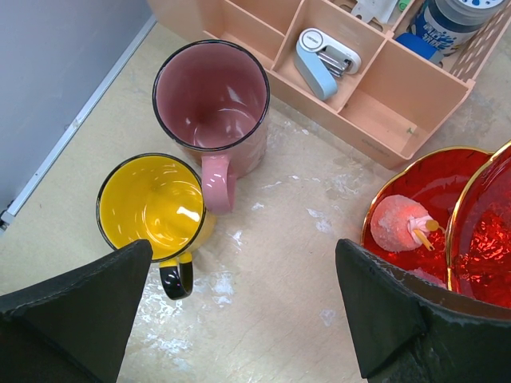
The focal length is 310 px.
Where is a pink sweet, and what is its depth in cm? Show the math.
Pixel: (393, 215)
Opposite edges: (391, 251), (404, 196)
Apparent span = sqrt((404 - 391)^2 + (251 - 196)^2) = 57 px
True span ≈ 5.5 cm
Depth = focal length * true span / apparent span = 310 * 5.5 / 57 = 29.9 cm
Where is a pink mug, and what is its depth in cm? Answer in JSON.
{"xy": [211, 87], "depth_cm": 28.3}
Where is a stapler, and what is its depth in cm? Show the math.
Pixel: (323, 59)
Opposite edges: (299, 37), (339, 78)
Apparent span = sqrt((339 - 299)^2 + (78 - 37)^2) = 57 px
True span ≈ 5.6 cm
Depth = focal length * true span / apparent span = 310 * 5.6 / 57 = 30.5 cm
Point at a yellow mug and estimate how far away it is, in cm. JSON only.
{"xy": [149, 197], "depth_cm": 31.9}
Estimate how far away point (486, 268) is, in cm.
17.6
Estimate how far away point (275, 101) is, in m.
0.35
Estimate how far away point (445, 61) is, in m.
0.35
